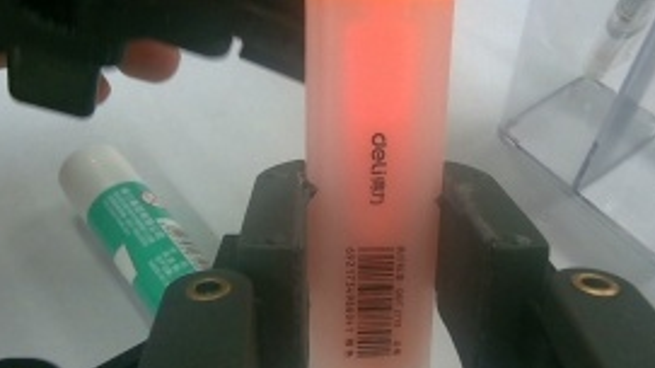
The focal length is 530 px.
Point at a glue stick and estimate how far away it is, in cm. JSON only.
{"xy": [153, 253], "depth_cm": 16.7}
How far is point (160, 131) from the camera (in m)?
0.231
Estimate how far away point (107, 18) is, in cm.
9.0
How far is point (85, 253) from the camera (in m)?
0.198
